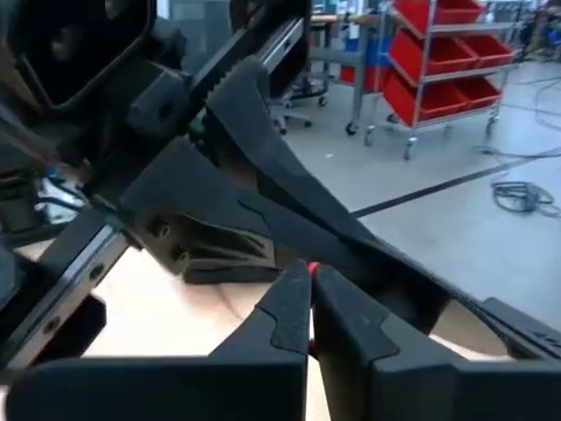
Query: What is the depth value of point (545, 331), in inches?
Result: Approximately 14.0 in.
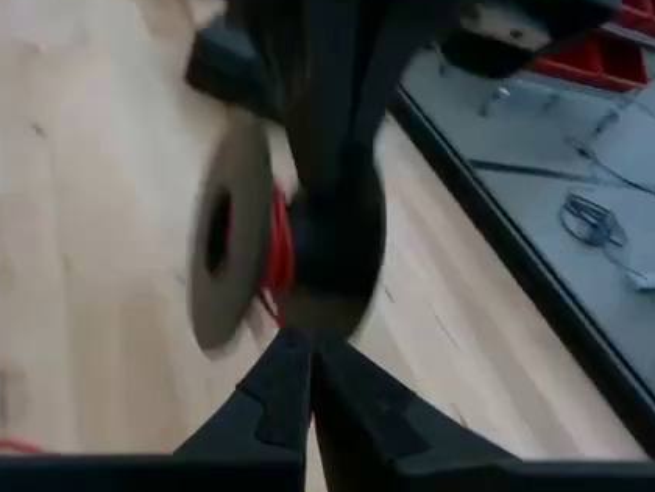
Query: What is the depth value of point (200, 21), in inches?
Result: Approximately 18.9 in.
